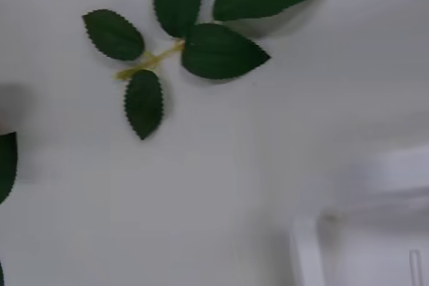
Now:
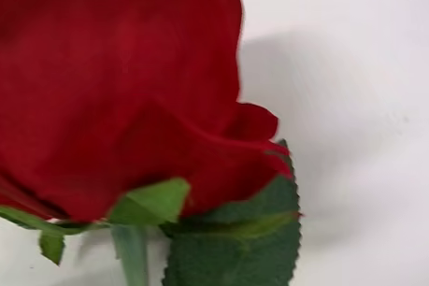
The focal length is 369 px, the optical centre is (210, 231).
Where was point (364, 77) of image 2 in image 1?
[47, 113]
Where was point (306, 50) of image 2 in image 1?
[28, 95]
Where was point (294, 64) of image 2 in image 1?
[23, 100]
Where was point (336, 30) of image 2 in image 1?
[40, 89]
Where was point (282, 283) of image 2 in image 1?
[5, 192]
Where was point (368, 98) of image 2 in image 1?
[47, 123]
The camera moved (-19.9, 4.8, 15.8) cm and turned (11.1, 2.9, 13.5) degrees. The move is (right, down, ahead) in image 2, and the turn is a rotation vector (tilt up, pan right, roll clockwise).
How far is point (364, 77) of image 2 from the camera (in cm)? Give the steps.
In image 1: (47, 113)
Lens distortion: small
Corrected for the turn = (47, 113) rotated by (-11.1, -2.9, -13.5) degrees = (15, 228)
Shift in x = 15 − 364 = -349 px
Pixels from centre = 15 − 210 = -195 px
Depth = (focal length × move right − pixels from centre × move ahead) / shift = (369 × (-19.9) − (-195) × 15.8) / (-349) = (-7343.1 − (-3081)) / (-349) = -4262.1 / (-349) = 12.2 cm
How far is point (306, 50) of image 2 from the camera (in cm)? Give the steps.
In image 1: (28, 95)
Lens distortion: small
Corrected for the turn = (28, 95) rotated by (-11.1, -2.9, -13.5) degrees = (-6, 215)
Shift in x = -6 − 306 = -312 px
Pixels from centre = -6 − 210 = -216 px
Depth = (focal length × move right − pixels from centre × move ahead) / shift = (369 × (-19.9) − (-216) × 15.8) / (-312) = (-7343.1 − (-3412.8)) / (-312) = -3930.3 / (-312) = 12.6 cm
